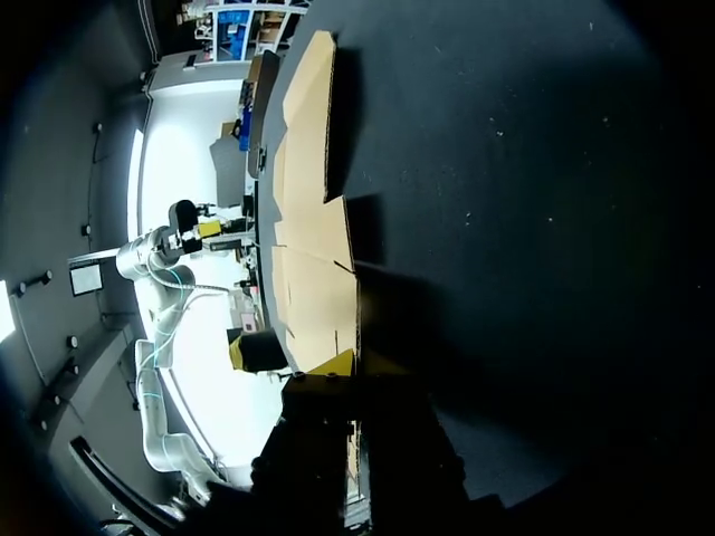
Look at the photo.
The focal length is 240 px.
Prompt: Camera-to-surface at column 254, row 400 range? In centimeters, please.
Response: Somewhere near 311.2 cm.

Prompt: closer one? the surface at column 270, row 235 / the surface at column 410, row 274
Response: It's the surface at column 410, row 274.

Prompt: Find the depth of the surface at column 398, row 251. In centimeters, please.
Response: It's about 10.3 cm away.

